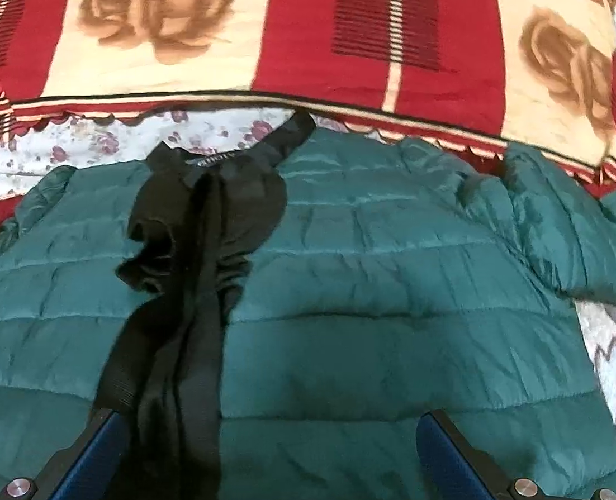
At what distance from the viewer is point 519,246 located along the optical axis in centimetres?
19.1

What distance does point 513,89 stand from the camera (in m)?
0.331

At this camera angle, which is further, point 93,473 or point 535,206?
point 535,206

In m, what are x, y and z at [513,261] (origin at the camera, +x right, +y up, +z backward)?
(0.126, -0.001, -0.185)

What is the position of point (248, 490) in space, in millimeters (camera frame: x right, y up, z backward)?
(-19, -85, -99)

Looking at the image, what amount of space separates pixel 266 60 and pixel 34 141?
32.0 centimetres

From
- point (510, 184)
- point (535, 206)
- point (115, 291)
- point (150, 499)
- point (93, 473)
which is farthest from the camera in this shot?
point (510, 184)

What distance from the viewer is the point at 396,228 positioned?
0.214m

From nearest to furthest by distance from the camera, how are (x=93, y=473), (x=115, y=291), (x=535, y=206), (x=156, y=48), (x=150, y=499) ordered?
(x=93, y=473)
(x=150, y=499)
(x=115, y=291)
(x=535, y=206)
(x=156, y=48)

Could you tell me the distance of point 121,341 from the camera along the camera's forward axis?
133 mm

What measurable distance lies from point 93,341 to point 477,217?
0.242 m

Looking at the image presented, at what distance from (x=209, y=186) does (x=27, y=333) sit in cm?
15.8

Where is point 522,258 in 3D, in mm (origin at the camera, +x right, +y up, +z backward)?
(135, 1, -187)

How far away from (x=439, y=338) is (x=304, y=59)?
31.1cm

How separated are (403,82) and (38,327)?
394mm

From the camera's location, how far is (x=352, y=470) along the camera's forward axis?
10.5 centimetres

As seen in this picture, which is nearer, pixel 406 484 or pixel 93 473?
pixel 93 473

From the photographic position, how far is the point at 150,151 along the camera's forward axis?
0.364 metres

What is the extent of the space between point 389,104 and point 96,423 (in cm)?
37.4

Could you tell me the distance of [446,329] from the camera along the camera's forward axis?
0.153 metres

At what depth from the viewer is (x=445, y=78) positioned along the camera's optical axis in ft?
1.105

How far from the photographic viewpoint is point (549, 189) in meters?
0.205

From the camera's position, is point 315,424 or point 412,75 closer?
point 315,424
